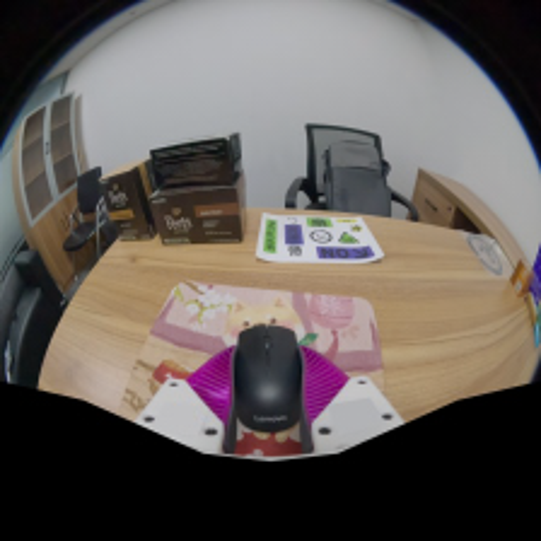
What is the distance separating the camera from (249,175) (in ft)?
4.693

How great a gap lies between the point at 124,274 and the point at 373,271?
15.69 inches

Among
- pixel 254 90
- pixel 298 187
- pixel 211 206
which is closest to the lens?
pixel 211 206

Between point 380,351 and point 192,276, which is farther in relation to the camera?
point 192,276

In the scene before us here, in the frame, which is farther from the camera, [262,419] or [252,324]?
[252,324]

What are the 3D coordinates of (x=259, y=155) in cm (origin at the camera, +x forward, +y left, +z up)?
(133.0, 7.9, 79.8)

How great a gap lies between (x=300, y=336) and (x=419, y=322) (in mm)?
161

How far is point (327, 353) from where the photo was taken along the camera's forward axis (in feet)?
0.657

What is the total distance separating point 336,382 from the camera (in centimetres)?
9.7

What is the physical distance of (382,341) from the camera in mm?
206

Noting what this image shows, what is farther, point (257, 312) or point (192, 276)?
point (192, 276)

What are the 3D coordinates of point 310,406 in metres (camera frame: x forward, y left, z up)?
(0.079, -0.018, -0.061)

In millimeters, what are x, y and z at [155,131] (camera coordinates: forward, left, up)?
(1179, 891, 1068)

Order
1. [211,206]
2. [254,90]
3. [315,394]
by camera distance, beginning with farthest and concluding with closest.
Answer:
[254,90] > [211,206] > [315,394]

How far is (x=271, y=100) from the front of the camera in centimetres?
104.3

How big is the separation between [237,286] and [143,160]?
288mm

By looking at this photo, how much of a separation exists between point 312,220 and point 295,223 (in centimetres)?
3.5

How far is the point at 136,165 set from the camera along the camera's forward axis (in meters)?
0.273

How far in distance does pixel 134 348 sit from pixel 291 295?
207 mm

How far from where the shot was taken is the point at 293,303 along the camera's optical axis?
252 millimetres

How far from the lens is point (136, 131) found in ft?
3.777

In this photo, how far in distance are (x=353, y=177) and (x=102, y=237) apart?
2183 mm

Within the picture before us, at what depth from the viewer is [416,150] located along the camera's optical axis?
1.085 meters
